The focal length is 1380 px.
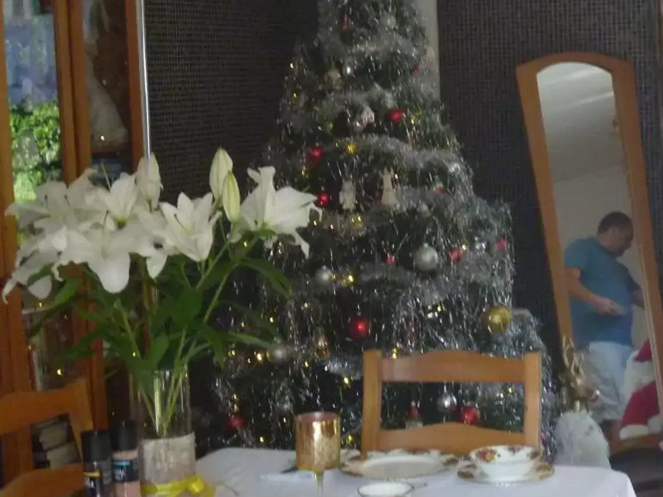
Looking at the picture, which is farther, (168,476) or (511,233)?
(511,233)

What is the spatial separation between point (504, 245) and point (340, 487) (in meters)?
2.19

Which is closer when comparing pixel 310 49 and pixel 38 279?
pixel 38 279

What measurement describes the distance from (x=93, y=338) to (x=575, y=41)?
12.1 feet

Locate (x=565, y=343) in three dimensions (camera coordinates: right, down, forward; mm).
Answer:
(906, 369, 5312)

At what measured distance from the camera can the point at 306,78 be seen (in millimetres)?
4668

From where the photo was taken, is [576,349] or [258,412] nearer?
[258,412]

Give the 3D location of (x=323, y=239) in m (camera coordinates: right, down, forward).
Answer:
(-0.02, -0.03, 4.52)

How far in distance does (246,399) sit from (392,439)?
1.54 m

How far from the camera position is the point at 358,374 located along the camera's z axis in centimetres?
446

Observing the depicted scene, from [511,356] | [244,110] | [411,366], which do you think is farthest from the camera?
[244,110]

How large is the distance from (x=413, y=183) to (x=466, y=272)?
0.35 m

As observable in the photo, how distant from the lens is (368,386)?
3120 millimetres

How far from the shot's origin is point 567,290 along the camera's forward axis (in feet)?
18.1

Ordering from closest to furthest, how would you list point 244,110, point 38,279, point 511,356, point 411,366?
point 38,279 → point 411,366 → point 511,356 → point 244,110

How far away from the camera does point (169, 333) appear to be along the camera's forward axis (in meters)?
2.55

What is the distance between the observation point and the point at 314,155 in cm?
457

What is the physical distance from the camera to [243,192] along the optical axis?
580cm

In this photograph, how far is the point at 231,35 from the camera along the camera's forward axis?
525 centimetres

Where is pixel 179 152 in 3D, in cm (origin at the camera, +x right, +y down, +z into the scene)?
(-53, -34, 495)

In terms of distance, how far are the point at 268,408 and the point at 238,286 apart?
0.49 m

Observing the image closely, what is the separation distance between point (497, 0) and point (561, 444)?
2.01 metres

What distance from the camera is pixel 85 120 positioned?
380cm
